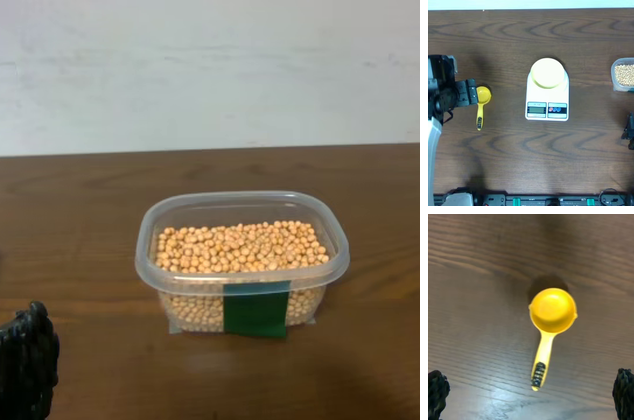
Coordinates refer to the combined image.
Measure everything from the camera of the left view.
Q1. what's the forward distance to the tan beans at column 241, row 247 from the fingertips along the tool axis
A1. 191mm

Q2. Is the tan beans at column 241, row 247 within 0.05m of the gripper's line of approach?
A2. No

